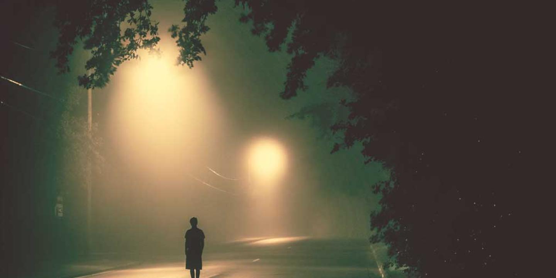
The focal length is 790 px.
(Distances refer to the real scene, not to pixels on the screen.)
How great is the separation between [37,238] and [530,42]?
30088mm

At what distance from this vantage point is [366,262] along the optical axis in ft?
97.6

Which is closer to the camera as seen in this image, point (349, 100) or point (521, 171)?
point (521, 171)

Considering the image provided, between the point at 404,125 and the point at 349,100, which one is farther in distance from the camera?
the point at 349,100

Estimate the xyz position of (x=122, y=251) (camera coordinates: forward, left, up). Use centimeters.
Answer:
(3962, 782, -568)

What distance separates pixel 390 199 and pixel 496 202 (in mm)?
2508

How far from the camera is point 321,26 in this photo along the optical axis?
10.1m

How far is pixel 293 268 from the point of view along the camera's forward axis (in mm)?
25906

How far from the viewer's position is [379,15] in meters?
9.21

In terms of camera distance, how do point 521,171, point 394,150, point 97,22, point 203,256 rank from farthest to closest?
1. point 203,256
2. point 97,22
3. point 394,150
4. point 521,171

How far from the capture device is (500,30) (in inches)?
322

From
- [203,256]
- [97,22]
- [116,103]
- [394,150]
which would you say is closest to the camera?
[394,150]

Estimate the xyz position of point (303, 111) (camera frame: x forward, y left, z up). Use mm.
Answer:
(35656, -1165, 1270)

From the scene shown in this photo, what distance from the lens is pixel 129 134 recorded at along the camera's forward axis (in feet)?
206

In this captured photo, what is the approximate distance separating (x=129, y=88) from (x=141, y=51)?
1149 cm

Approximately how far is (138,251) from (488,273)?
32666 millimetres

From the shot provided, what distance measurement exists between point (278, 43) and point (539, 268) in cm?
497

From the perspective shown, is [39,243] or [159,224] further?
[159,224]

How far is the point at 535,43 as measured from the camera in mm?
7918

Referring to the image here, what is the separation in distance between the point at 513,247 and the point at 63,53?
7173mm

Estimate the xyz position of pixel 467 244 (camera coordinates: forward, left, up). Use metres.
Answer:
(9.55, -2.30, -1.28)

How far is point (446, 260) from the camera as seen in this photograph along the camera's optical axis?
10.1 metres

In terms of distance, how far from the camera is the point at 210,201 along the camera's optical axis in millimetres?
78312
